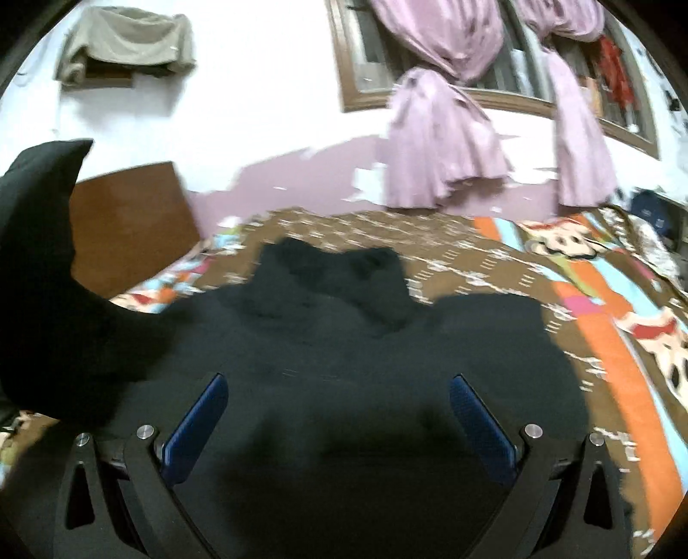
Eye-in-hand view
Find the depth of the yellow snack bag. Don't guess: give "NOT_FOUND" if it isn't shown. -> NOT_FOUND
Please report how much more distance separates the camera from the surface at [152, 167] than from the surface at [507, 433]. -> 80 centimetres
Where in the image can you see the large black jacket? Don't guess: give "NOT_FOUND" if it isn't shown. -> [352, 344]
Depth to the wooden headboard, please. Don't guess: give "NOT_FOUND" if it isn't shown. -> 78 centimetres
